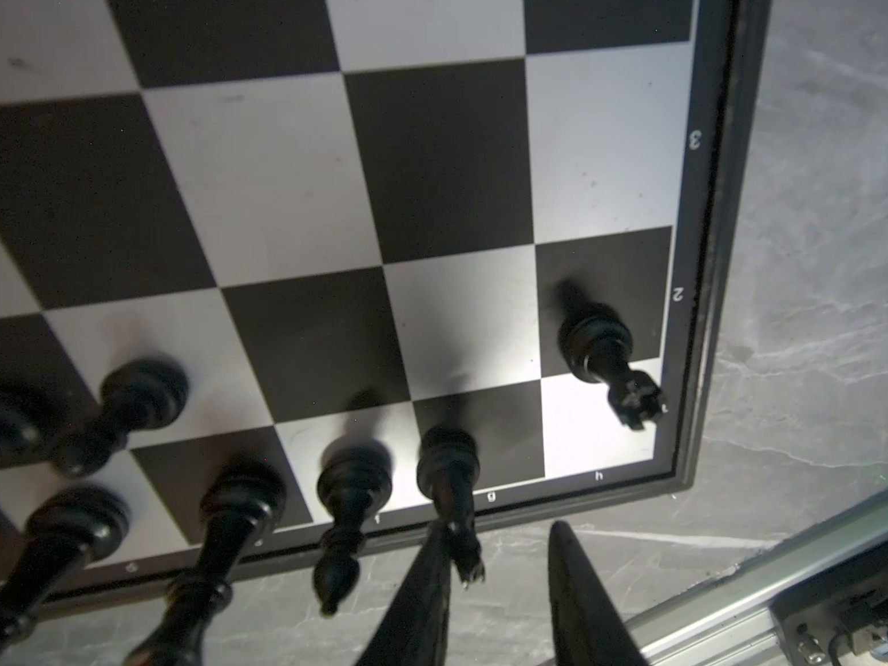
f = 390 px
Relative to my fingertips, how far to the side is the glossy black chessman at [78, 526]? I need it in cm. left: 10.4 cm
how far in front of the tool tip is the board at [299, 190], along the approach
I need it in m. around 0.022 m
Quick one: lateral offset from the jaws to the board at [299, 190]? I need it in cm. left: 4.1 cm
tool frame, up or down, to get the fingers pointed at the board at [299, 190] up
